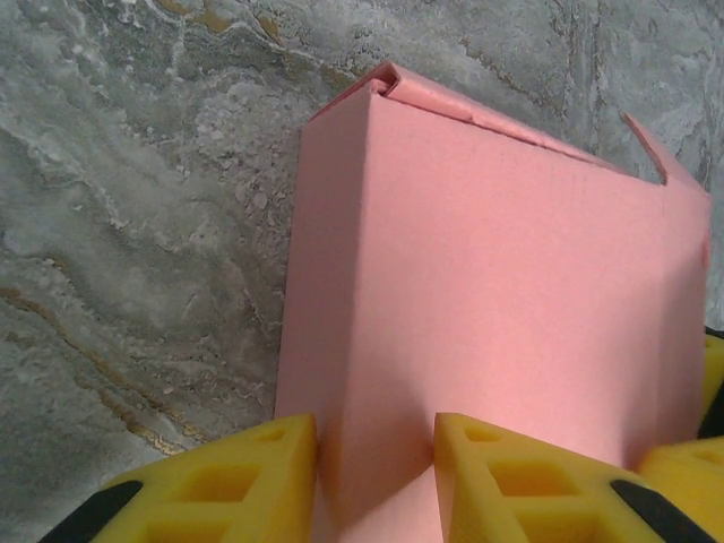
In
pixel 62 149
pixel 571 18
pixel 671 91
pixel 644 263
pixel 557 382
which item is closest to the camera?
pixel 62 149

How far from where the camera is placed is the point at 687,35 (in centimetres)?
32.2

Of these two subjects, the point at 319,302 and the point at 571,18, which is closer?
the point at 319,302

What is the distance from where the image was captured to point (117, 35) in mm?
95

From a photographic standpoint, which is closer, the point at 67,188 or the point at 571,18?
the point at 67,188

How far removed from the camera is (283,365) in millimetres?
116

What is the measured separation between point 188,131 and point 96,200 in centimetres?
2.6

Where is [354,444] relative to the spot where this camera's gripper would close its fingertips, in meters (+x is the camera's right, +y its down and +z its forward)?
(-0.004, -0.003, -0.010)

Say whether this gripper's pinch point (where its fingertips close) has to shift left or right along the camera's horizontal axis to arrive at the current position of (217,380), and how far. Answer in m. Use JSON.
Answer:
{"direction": "left", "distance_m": 0.038}

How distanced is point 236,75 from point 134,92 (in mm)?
26

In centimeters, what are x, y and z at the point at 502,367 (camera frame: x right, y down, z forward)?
(3.1, 2.2, 10.3)

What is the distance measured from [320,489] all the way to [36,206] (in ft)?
0.260

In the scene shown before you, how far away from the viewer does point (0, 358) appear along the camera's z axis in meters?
0.084

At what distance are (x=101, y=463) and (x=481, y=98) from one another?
0.555 ft

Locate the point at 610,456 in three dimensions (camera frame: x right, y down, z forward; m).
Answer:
(0.069, 0.052, 0.125)

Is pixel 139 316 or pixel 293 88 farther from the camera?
pixel 293 88

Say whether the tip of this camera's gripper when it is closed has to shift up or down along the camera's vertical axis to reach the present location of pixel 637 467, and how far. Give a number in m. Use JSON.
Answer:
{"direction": "down", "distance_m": 0.023}

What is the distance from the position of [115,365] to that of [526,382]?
0.308 ft

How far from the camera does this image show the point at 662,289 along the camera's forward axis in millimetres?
137

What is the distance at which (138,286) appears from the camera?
99 mm

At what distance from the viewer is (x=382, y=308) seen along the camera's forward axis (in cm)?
8.8

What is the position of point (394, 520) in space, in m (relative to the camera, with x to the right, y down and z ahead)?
(0.005, 0.049, 0.087)

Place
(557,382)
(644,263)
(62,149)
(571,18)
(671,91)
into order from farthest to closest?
(671,91)
(571,18)
(644,263)
(557,382)
(62,149)

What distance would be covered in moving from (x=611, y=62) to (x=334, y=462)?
26.4cm

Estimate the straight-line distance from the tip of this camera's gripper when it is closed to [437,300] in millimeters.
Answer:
32

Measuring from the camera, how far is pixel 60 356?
0.090 metres

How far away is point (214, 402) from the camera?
110mm
